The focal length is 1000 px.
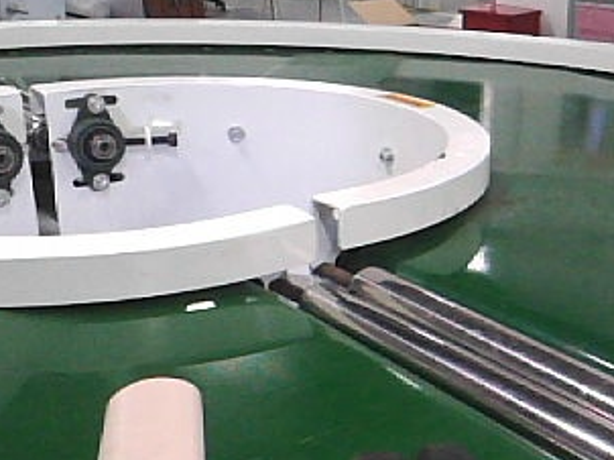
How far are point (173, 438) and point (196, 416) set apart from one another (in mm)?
23

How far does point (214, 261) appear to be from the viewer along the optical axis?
0.653 m

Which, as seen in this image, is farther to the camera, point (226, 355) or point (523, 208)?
point (523, 208)

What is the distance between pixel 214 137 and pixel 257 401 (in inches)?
27.05

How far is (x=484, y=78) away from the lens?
1.443 m

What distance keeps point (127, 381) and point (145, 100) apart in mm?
665

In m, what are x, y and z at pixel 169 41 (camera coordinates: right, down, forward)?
(-0.226, -0.315, 1.734)

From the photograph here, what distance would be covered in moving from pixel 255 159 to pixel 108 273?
21.80 inches

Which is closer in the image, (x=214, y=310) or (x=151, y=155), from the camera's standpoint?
(x=214, y=310)

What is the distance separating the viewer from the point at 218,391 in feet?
1.758

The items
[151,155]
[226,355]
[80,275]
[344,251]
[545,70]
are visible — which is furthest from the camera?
[545,70]

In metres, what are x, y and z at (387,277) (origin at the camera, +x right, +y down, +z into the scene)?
(0.056, 0.033, 0.690)

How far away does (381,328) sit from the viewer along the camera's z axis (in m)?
0.613

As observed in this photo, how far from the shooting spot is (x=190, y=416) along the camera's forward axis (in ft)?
1.305

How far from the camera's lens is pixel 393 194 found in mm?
737

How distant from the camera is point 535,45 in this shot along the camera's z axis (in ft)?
5.130

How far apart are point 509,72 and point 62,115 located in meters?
0.684

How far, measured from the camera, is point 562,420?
0.497 metres

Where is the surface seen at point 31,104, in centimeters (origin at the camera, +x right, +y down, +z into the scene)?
(-28.9, -13.2, 111.1)

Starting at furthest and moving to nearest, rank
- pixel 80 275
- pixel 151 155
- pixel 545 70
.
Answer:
pixel 545 70 → pixel 151 155 → pixel 80 275

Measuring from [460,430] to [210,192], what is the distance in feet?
2.405

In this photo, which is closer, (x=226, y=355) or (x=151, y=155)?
(x=226, y=355)

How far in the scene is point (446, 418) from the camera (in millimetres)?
502
